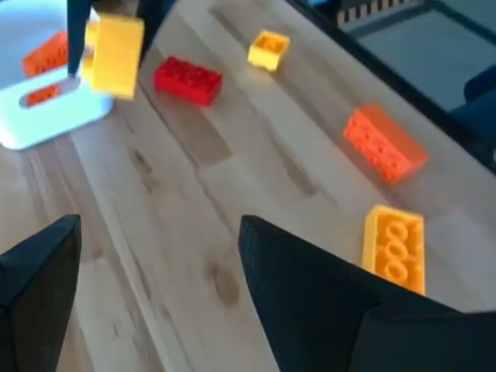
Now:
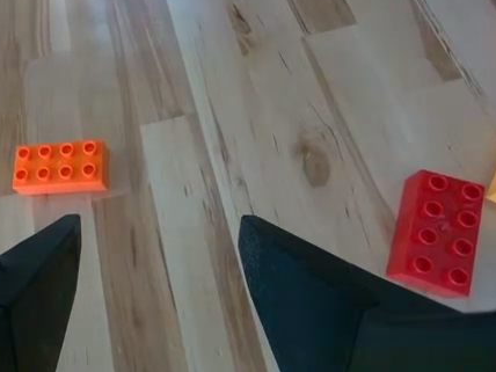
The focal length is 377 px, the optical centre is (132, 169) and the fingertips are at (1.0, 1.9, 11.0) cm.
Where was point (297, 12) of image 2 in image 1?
[186, 151]
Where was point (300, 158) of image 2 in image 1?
[212, 280]
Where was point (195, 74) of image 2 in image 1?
[109, 214]
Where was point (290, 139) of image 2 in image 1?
[201, 263]
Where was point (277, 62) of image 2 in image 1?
[178, 196]
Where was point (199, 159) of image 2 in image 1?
[124, 296]
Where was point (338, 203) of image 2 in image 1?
[250, 320]
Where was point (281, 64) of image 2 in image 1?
[182, 198]
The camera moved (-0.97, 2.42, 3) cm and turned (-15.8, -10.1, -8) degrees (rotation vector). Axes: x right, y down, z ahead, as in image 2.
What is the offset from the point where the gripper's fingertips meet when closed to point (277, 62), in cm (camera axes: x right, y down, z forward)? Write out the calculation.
Match in image 1: (178, 196)
Lens distortion: small
Without the rotation = (178, 196) rotated by (15.8, 10.1, 8) degrees = (252, 101)
Parallax in y = 101 - 62 = 39 px
Pixels from centre = 101 - 169 = -68 px
Depth = (focal length * move down - pixels from centre * move ahead) / parallax = (377 * 2.42 - (-68) * 3) / 39 = (912.34 - (-204)) / 39 = 1116.34 / 39 = 28.6 cm
Right of the camera = (x - centre x) * depth / focal length = (277 - 132) * 28.6 / 377 = 11.0 cm
Down from the camera = (y - centre y) * depth / focal length = (62 - 169) * 28.6 / 377 = -8.1 cm
Offset = (right, down, depth) - fingertips = (11.0, -8.1, 28.6) - (1.0, 1.9, 11.0) = (10.0, -10.0, 17.6) cm
Between the fingers? no
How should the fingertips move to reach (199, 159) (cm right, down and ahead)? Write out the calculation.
Match in image 1: (124, 296)
Lens distortion: small
Without the rotation = (124, 296) rotated by (15.8, 10.1, 8) degrees = (180, 191)
Parallax in y = 191 - 159 = 32 px
Pixels from centre = 191 - 169 = 22 px
Depth = (focal length * move down - pixels from centre * move ahead) / parallax = (377 * 2.42 - 22 * 3) / 32 = (912.34 - 66) / 32 = 846.34 / 32 = 26.4 cm
Right of the camera = (x - centre x) * depth / focal length = (199 - 132) * 26.4 / 377 = 4.7 cm
Down from the camera = (y - centre y) * depth / focal length = (159 - 169) * 26.4 / 377 = -0.7 cm
Offset = (right, down, depth) - fingertips = (4.7, -0.7, 26.4) - (1.0, 1.9, 11.0) = (3.7, -2.6, 15.4) cm
Between the fingers? no
